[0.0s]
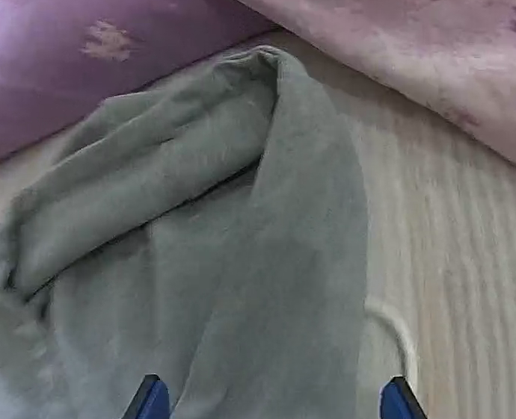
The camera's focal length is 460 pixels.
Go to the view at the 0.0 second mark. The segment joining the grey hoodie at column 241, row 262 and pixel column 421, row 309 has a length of 79 mm.
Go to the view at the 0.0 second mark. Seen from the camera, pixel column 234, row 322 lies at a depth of 193 mm.
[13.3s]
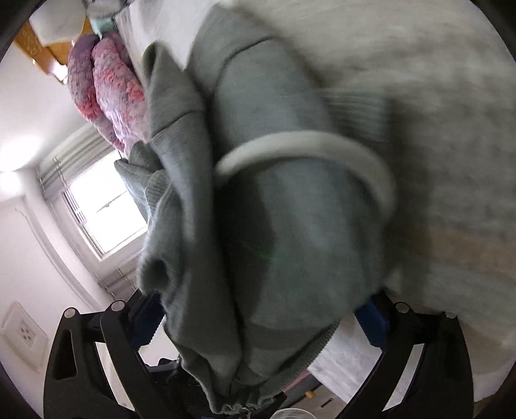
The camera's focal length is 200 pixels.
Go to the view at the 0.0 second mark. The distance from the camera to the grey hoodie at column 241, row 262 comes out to 198 mm.
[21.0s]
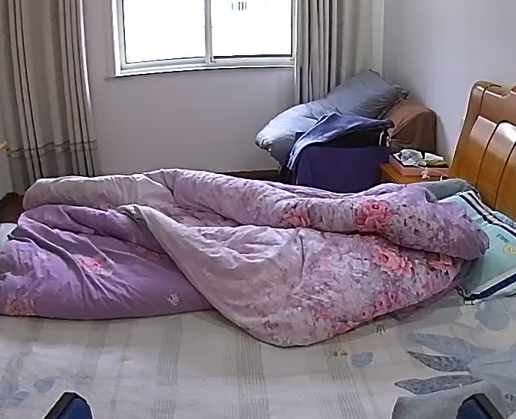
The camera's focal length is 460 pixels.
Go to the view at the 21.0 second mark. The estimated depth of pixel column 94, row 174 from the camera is 3547 mm.
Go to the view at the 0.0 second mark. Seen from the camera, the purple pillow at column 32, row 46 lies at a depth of 302 mm.
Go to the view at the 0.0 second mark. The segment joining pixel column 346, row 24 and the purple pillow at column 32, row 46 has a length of 232 mm.
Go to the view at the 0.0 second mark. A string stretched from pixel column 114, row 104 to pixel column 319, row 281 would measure 149 mm.
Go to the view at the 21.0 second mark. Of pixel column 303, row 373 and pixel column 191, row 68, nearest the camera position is pixel column 303, row 373.
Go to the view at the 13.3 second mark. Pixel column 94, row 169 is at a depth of 2394 mm.
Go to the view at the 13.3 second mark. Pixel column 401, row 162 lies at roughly 49 mm from the camera.
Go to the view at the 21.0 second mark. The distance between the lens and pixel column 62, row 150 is 3451 mm.
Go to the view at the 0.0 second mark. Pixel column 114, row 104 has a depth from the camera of 246 mm.
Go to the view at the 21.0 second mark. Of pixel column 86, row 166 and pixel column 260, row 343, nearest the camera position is pixel column 260, row 343.
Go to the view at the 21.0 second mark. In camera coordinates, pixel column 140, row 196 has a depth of 1770 mm.
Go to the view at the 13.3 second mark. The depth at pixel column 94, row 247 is 2607 mm.
